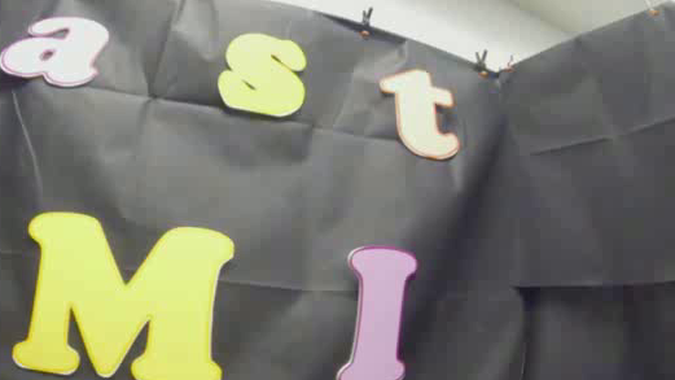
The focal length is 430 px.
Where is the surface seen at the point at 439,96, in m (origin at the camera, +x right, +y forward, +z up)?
(0.339, 1.289, 0.343)

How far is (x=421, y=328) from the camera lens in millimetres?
833

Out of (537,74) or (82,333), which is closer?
(82,333)

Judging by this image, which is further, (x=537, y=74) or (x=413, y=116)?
(x=537, y=74)

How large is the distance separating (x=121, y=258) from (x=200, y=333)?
0.663 ft

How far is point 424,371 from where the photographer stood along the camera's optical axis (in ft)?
2.613

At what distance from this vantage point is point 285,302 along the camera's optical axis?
72.5 cm

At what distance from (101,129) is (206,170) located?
235mm

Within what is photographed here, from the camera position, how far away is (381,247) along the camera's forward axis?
860mm

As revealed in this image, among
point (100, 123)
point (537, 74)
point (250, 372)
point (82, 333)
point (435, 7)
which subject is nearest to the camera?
point (82, 333)

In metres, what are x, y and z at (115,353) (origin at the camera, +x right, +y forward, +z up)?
(-0.347, 0.547, -0.293)

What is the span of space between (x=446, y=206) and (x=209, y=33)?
0.770m

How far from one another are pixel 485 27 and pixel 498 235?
56.35 inches

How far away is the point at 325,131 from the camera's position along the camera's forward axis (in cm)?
100.9

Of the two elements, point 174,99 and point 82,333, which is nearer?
point 82,333

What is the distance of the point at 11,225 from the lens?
559mm

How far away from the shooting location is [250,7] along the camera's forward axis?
1085 mm

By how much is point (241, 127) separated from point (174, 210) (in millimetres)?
278

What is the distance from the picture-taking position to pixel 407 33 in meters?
1.481

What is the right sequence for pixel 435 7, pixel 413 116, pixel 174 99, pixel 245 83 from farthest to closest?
pixel 435 7 > pixel 413 116 > pixel 245 83 > pixel 174 99

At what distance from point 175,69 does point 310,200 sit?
46.0cm

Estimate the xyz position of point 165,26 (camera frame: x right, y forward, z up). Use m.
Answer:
(-0.393, 0.913, 0.485)

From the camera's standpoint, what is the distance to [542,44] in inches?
84.21
